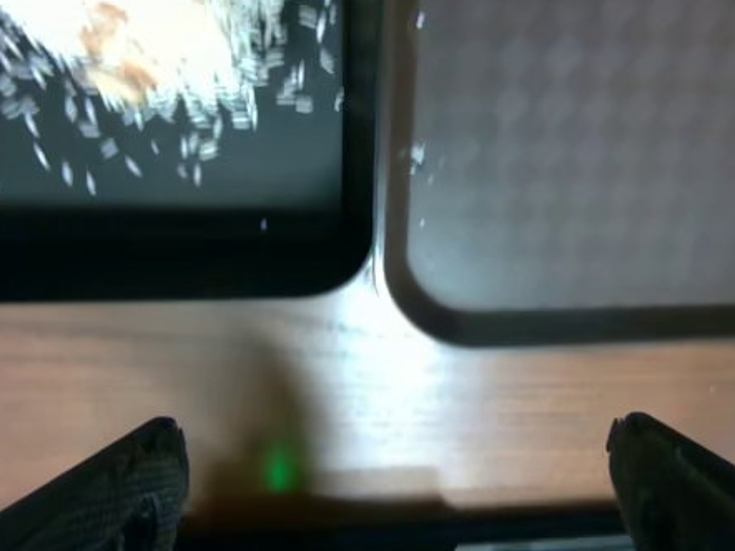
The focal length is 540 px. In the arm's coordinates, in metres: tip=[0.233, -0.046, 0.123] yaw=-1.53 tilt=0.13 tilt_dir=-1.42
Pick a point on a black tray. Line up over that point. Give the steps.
Black tray: at (651, 134)
Spot straight below the gripper: (352, 202)
Gap right in the image ≈ 0.122 m
Gap up in the image ≈ 0.022 m
Image right, in the arm's axes = (cos(yaw), sin(yaw)) = (cos(-1.53), sin(-1.53)) = (0.041, -0.999)
Image up, in the arm's axes = (-sin(yaw), cos(yaw)) = (0.999, 0.041)
Move = gap right · image right + gap up · image up = 0.122 · (0.041, -0.999) + 0.022 · (0.999, 0.041) = (0.027, -0.121) m
Target = tip + move = (0.233, -0.046) + (0.027, -0.121) = (0.260, -0.167) m
Distance to move = √(0.027² + (-0.121)²) = 0.124 m
Lined up before the move (within 0.02 m)? 0.124 ≥ 0.02, so no
